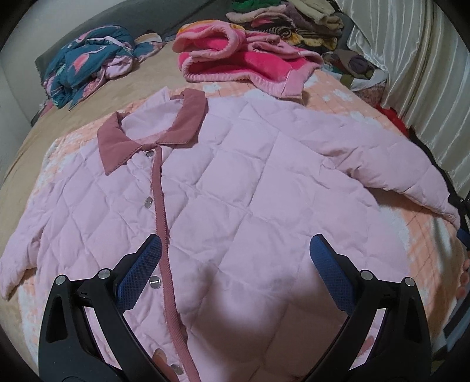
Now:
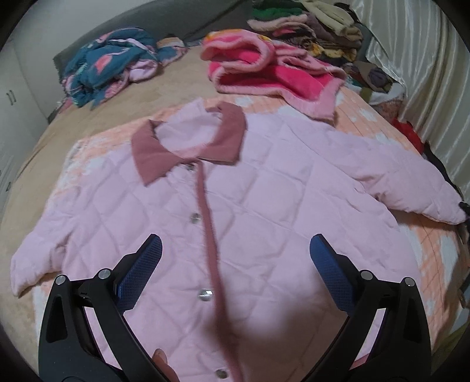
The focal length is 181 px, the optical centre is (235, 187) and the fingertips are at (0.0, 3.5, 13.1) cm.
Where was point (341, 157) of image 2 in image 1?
[307, 133]
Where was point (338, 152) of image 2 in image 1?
[304, 128]
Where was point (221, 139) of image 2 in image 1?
[180, 122]
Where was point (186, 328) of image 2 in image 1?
[138, 317]
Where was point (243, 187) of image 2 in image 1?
[197, 169]
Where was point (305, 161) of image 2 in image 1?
[266, 139]
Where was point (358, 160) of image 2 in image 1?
[327, 135]
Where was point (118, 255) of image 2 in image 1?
[82, 246]
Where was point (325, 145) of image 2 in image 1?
[289, 122]
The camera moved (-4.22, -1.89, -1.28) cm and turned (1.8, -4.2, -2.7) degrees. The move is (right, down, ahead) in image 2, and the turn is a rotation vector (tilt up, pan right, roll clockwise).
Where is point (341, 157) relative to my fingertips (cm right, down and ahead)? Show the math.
Same point in image 1: (307, 133)
Lens distortion: too large to triangulate
Depth by eye ~ 24.5 cm
Right of the camera ~ 16.6 cm
Down from the camera ~ -4.6 cm
Offset = (right, down, depth) - fingertips = (16.6, -4.6, 24.5) - (0.0, 3.5, 13.1) = (16.6, -8.1, 11.4) cm
Between the fingers? no
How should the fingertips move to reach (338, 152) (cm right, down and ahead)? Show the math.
Same point in image 1: (304, 128)
Lens distortion: too large to triangulate
Depth by eye ~ 25.4 cm
Right of the camera ~ 16.6 cm
Down from the camera ~ -5.5 cm
Offset = (right, down, depth) - fingertips = (16.6, -5.5, 25.4) - (0.0, 3.5, 13.1) = (16.6, -9.0, 12.3) cm
Between the fingers? no
